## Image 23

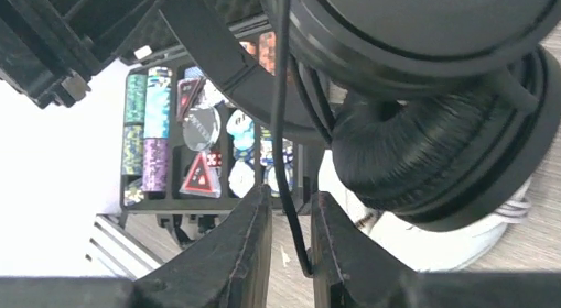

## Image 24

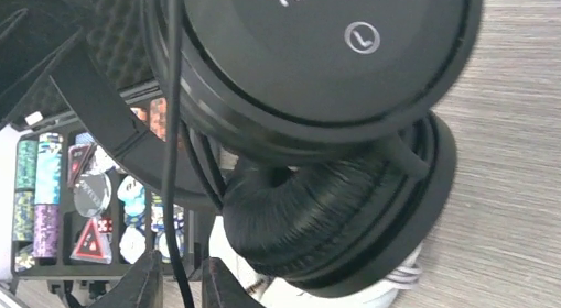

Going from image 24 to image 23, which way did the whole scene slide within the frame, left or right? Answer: Right
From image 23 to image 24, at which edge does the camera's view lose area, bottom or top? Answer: Bottom
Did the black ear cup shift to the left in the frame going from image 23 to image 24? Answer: Yes
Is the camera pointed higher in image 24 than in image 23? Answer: Yes
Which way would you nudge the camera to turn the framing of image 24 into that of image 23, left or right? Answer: Left
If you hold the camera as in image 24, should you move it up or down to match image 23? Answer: Down
